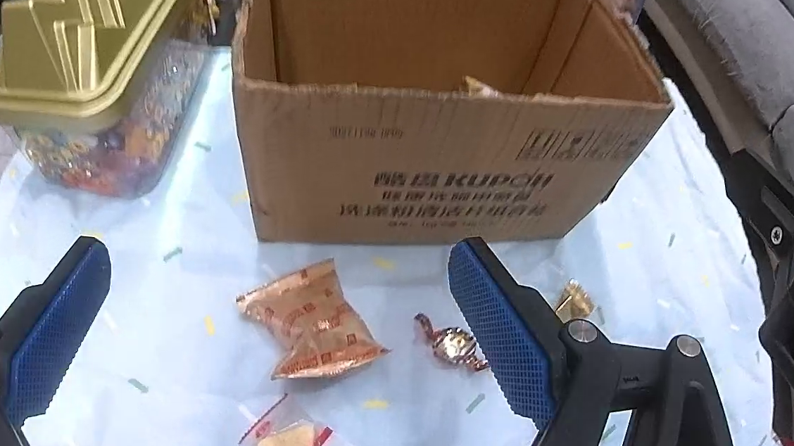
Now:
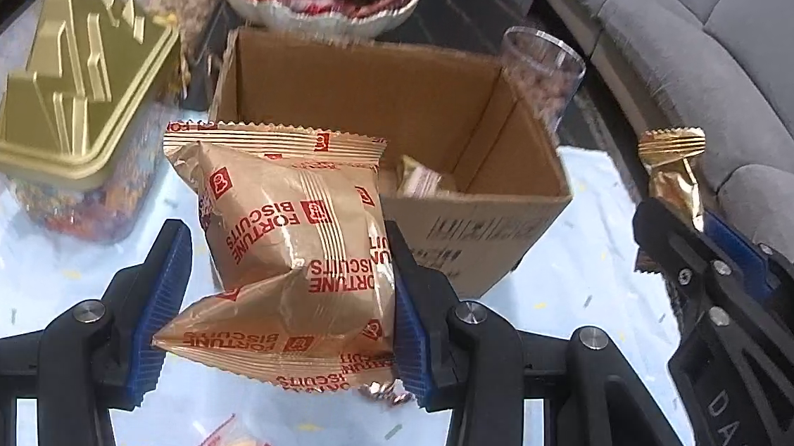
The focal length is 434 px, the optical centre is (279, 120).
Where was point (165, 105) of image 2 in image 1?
[191, 41]
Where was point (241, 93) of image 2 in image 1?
[276, 8]
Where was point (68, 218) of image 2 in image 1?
[84, 171]
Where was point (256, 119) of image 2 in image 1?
[295, 37]
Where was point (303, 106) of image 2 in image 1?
[348, 20]
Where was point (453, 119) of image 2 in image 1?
[519, 31]
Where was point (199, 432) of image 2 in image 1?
[245, 417]
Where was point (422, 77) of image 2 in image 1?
out of view
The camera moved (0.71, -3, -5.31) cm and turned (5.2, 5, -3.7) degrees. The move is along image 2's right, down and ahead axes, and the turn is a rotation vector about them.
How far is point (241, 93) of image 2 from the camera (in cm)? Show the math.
Match in image 1: (276, 8)
Lens distortion: small
With the camera's turn undone = (276, 8) rotated by (-5.2, -5, 3.7) degrees = (244, 48)
Disparity in y = 48 − 93 = -45 px
Pixels from centre = 48 − 120 = -72 px
Depth = (focal length × move down − pixels from centre × move ahead) / disparity = (434 × (-3) − (-72) × (-5.31)) / (-45) = (-1302 − 382.32) / (-45) = -1684.32 / (-45) = 37.4 cm
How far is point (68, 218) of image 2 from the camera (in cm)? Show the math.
Match in image 1: (84, 171)
Lens distortion: too large to triangulate
Estimated depth ≈ 33.3 cm
